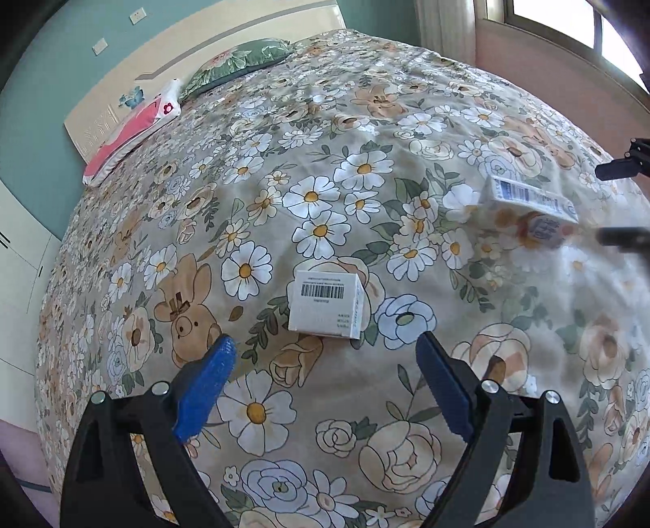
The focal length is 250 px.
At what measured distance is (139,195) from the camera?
1.622 feet

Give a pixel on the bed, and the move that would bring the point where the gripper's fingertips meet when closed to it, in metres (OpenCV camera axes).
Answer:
(366, 122), offset (0.066, -0.287, 0.240)

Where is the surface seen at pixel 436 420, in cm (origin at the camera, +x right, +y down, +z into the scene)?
(8.4, 11.7, 15.4)

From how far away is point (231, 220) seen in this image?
0.317m

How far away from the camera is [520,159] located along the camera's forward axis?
258 millimetres

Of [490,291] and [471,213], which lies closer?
[490,291]

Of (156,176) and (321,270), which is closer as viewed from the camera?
(321,270)

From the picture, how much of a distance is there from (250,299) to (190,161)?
434 millimetres

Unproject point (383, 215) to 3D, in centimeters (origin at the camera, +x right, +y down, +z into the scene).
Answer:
(6.1, -5.9, 26.3)

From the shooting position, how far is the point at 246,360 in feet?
0.718

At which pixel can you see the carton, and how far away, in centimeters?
(528, 213), 18.2 centimeters

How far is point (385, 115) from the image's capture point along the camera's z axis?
37.1 centimetres

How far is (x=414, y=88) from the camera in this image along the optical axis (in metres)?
0.414

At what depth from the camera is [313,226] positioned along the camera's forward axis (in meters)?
0.276

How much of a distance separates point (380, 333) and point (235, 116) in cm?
64.1

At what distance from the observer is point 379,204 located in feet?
0.895

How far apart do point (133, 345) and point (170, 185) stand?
1.191 ft

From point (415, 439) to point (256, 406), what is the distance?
0.139 m

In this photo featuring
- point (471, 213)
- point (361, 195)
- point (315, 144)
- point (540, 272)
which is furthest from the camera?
point (315, 144)
